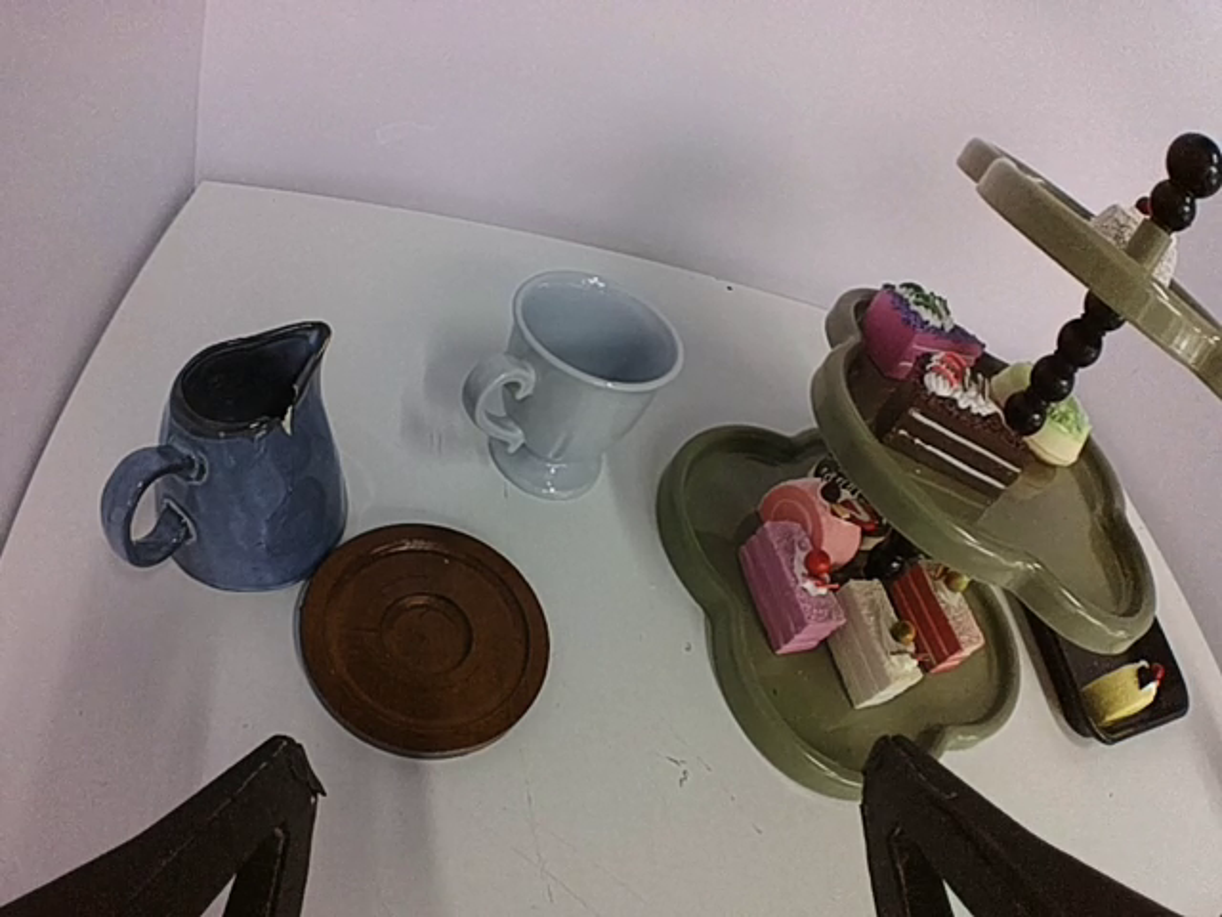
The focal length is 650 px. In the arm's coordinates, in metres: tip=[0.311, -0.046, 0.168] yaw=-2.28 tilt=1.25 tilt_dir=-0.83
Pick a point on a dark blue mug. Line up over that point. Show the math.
Dark blue mug: pixel (243, 467)
Going straight down, the gripper lands at: (439, 881)
Offset right in the image: about -0.104 m
Offset up in the image: about 0.121 m
Image right, in the arm's axes = (cos(yaw), sin(yaw)) = (cos(-2.28), sin(-2.28)) = (-0.651, -0.759)
Image up, in the arm's axes = (-sin(yaw), cos(yaw)) = (0.759, -0.651)
Move = offset right * image right + offset up * image up = -0.104 * (-0.651, -0.759) + 0.121 * (0.759, -0.651) = (0.160, 0.000) m
New position = tip + move = (0.311, -0.046) + (0.160, 0.000) = (0.471, -0.046) m
Length of the move = sqrt(0.160^2 + 0.000^2) = 0.160 m
Lined up already (within 0.02 m)? 0.160 >= 0.02, so no
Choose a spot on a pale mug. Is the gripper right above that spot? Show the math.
Pale mug: pixel (569, 377)
Going straight down, the gripper lands at: (439, 881)
Offset right in the image: about 0.016 m
Offset up in the image: about 0.194 m
Image right, in the arm's axes = (cos(yaw), sin(yaw)) = (cos(-2.28), sin(-2.28)) = (-0.651, -0.759)
Image up, in the arm's axes = (-sin(yaw), cos(yaw)) = (0.759, -0.651)
Move = offset right * image right + offset up * image up = 0.016 * (-0.651, -0.759) + 0.194 * (0.759, -0.651) = (0.137, -0.138) m
New position = tip + move = (0.311, -0.046) + (0.137, -0.138) = (0.448, -0.184) m
Length of the move = sqrt(0.137^2 + (-0.138)^2) = 0.194 m
Lined up (within 0.02 m)? 0.194 >= 0.02, so no
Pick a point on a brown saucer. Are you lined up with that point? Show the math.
Brown saucer: pixel (422, 625)
Going straight down, the gripper lands at: (439, 881)
Offset right in the image: about -0.021 m
Offset up in the image: about 0.109 m
Image right, in the arm's axes = (cos(yaw), sin(yaw)) = (cos(-2.28), sin(-2.28)) = (-0.651, -0.759)
Image up, in the arm's axes = (-sin(yaw), cos(yaw)) = (0.759, -0.651)
Move = offset right * image right + offset up * image up = -0.021 * (-0.651, -0.759) + 0.109 * (0.759, -0.651) = (0.096, -0.055) m
New position = tip + move = (0.311, -0.046) + (0.096, -0.055) = (0.407, -0.101) m
Length of the move = sqrt(0.096^2 + (-0.055)^2) = 0.111 m
Lined up (within 0.02 m)? 0.111 >= 0.02, so no
